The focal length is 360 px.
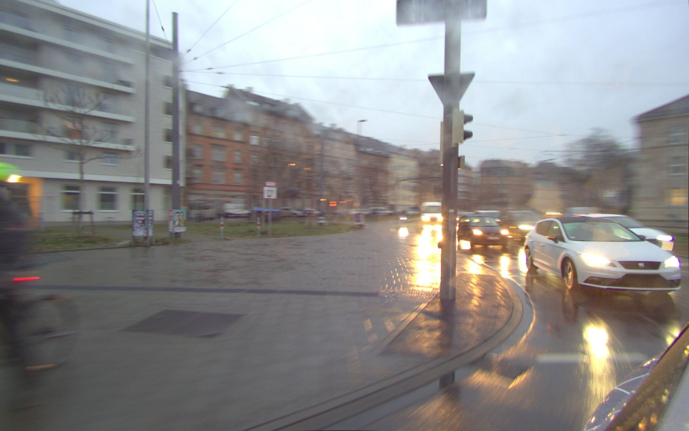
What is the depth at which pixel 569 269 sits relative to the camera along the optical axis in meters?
7.55

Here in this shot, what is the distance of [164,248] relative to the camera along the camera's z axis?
11841 millimetres

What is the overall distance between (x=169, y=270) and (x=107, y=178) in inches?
1269

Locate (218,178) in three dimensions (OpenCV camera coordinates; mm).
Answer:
(-19900, -5236, 58477)

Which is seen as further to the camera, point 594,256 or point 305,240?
point 305,240

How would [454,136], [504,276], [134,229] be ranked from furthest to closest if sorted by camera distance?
1. [134,229]
2. [504,276]
3. [454,136]

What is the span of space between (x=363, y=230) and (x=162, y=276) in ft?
58.1

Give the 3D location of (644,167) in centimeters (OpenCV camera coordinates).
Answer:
(3730, -522, 4358)

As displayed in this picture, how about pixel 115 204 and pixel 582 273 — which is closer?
pixel 582 273

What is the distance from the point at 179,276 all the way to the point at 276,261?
270 cm

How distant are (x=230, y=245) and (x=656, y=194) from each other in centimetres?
5172

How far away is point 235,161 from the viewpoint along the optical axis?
60.8 meters

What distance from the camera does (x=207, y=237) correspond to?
15930 millimetres

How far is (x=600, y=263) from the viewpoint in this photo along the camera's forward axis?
6658mm

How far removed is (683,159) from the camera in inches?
1635

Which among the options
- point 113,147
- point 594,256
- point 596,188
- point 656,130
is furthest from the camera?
point 596,188

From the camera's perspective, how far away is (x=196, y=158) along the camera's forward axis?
5574cm

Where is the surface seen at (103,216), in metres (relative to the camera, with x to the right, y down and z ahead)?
(-22.85, 0.46, 34.41)

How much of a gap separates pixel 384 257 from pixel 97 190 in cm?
3407

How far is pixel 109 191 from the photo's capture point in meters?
35.0

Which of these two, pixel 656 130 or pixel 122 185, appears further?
pixel 656 130

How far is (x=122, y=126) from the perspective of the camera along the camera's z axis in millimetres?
35090

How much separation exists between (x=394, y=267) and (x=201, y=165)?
53.2m
